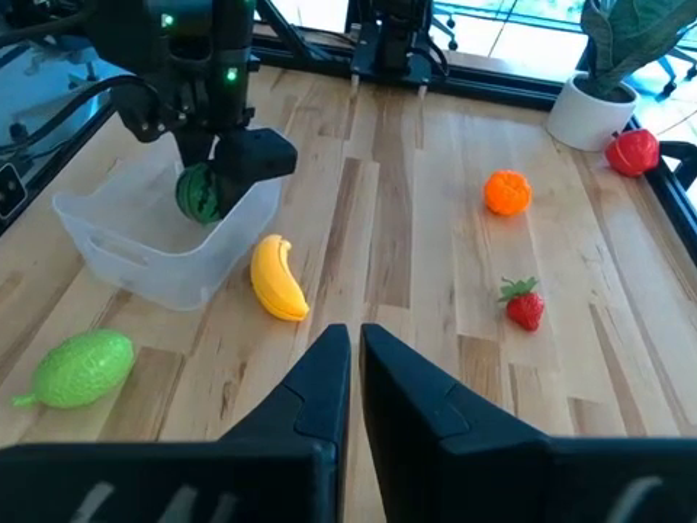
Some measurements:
[request] Which direction, left or right, must x grow across the image so that the banana near (278, 289) gets a larger x than the strawberry near (523, 299)?
A: left B: right
[reply] A: left
[request] For an arm entering from the right edge of the camera's view, which of the banana near (278, 289) or the strawberry near (523, 299) is first in line?
A: the banana B: the strawberry
[reply] B: the strawberry
